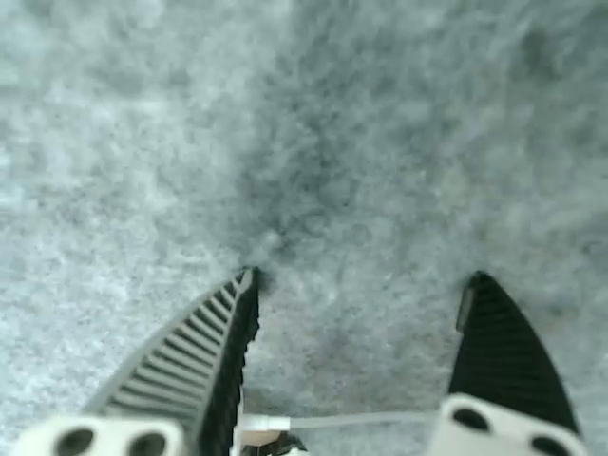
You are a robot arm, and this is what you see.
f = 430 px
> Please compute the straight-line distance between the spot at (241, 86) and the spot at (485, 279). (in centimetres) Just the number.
7.8
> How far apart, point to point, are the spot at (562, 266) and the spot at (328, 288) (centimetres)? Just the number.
6.0
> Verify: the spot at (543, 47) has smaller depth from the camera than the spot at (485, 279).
yes
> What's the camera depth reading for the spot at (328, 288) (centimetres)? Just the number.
12.4
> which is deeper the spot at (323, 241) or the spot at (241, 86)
spot at (323, 241)
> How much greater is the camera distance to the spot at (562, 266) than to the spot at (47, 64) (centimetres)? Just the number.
2.4
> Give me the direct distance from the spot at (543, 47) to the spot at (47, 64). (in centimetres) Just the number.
9.4
